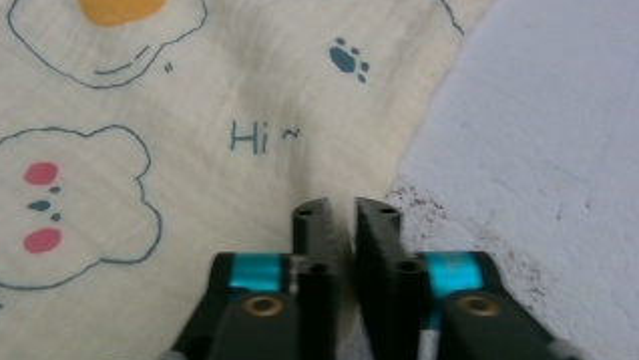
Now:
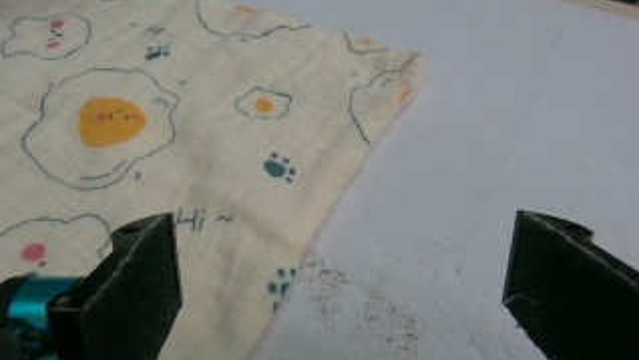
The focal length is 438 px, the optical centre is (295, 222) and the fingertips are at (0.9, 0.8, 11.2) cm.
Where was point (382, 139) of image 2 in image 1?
[478, 26]
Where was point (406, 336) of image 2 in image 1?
[530, 291]
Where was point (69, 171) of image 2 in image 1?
[78, 63]
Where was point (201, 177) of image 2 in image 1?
[252, 73]
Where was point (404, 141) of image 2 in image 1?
[508, 31]
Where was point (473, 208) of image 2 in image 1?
[603, 122]
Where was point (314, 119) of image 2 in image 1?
out of view
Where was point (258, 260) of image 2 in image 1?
[335, 188]
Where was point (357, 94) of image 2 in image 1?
out of view
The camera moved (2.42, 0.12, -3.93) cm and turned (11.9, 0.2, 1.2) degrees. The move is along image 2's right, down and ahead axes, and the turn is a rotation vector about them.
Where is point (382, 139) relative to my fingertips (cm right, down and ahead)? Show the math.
Match in image 1: (478, 26)
Lens distortion: small
With the camera's turn undone = (478, 26) rotated by (-11.9, -0.2, -1.2) degrees = (461, 124)
Parallax in x = 461 − 382 = 79 px
Pixels from centre = 461 − 295 = 166 px
Depth = (focal length × move right − pixels from centre × move ahead) / parallax = (438 × 2.42 − 166 × (-3.93)) / 79 = (1059.96 − (-652.38)) / 79 = 1712.34 / 79 = 21.7 cm
Right of the camera = (x − centre x) × depth / focal length = (382 − 295) × 21.7 / 438 = 4.3 cm
Down from the camera = (y − centre y) × depth / focal length = (139 − 222) × 21.7 / 438 = -4.1 cm
From the fingertips = (right, down, depth) − fingertips = (4.3, -4.1, 21.7) − (0.9, 0.8, 11.2) = (3.4, -4.9, 10.5) cm
If I closed now, would that point be between the fingertips? no
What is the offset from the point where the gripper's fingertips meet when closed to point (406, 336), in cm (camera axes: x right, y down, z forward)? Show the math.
Match in image 1: (530, 291)
Lens distortion: small
With the camera's turn undone = (530, 291) rotated by (-11.9, -0.2, -1.2) degrees = (543, 383)
Parallax in x = 543 − 406 = 137 px
Pixels from centre = 543 − 295 = 248 px
Depth = (focal length × move right − pixels from centre × move ahead) / parallax = (438 × 2.42 − 248 × (-3.93)) / 137 = (1059.96 − (-974.64)) / 137 = 2034.6 / 137 = 14.9 cm
Right of the camera = (x − centre x) × depth / focal length = (406 − 295) × 14.9 / 438 = 3.8 cm
Down from the camera = (y − centre y) × depth / focal length = (336 − 222) × 14.9 / 438 = 3.9 cm
From the fingertips = (right, down, depth) − fingertips = (3.8, 3.9, 14.9) − (0.9, 0.8, 11.2) = (2.9, 3.1, 3.7) cm
If I closed now, would that point be between the fingertips? no
